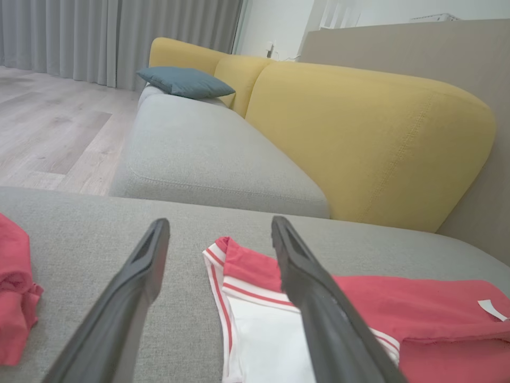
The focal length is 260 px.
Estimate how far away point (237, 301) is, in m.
0.225
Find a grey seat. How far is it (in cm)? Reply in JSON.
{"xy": [203, 153], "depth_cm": 67.4}
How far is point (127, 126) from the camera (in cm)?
194.5
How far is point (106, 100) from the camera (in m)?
2.559
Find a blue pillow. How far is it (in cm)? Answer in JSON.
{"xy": [184, 81], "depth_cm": 153.8}
